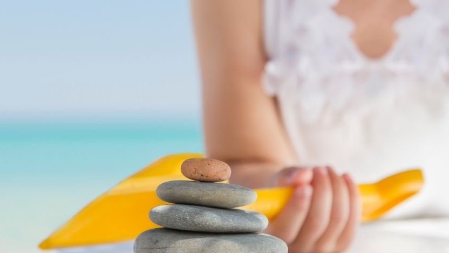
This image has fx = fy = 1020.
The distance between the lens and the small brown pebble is 66.3cm.
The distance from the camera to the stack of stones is 64.5cm.
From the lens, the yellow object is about 77.1cm away.
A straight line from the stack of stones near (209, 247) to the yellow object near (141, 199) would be 13.7cm long.
